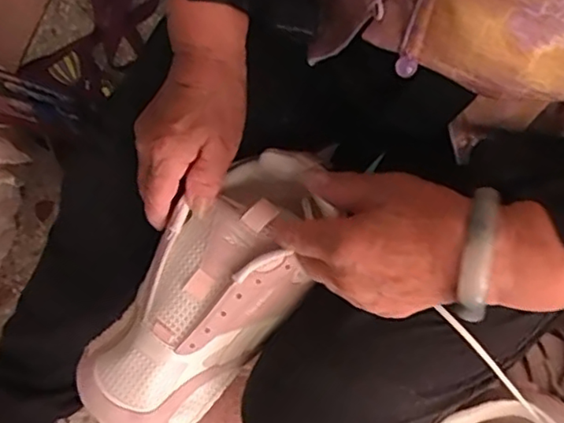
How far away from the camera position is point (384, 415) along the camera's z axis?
37.4 centimetres

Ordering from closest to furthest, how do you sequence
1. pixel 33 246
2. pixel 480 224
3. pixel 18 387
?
pixel 480 224, pixel 18 387, pixel 33 246

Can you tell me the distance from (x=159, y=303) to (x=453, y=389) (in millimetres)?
205

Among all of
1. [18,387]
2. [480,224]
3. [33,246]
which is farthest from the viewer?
[33,246]

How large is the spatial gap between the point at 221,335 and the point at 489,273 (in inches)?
8.23

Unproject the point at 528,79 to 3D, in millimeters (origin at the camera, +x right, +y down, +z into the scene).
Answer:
(105, -56, 257)

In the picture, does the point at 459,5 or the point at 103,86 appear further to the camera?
the point at 103,86

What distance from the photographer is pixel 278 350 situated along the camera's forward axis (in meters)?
0.428

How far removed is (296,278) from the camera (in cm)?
41.6

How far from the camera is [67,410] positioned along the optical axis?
62.2 cm

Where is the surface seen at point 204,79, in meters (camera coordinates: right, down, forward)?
(-0.050, -0.084, 0.390)

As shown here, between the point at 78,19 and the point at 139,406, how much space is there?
667 millimetres

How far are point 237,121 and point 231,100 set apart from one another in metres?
0.014

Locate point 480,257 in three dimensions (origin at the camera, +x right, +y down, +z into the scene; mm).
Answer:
(92, 21, 278)

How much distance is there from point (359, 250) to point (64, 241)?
329 mm

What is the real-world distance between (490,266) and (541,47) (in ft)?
0.322

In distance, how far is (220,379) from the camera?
1.494 ft

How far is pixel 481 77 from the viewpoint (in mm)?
271

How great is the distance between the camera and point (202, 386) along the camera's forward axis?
448mm

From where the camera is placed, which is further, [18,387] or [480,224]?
[18,387]

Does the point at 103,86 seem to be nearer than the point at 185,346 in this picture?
No

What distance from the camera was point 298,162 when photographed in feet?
1.418

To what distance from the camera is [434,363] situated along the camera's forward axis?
1.202 ft
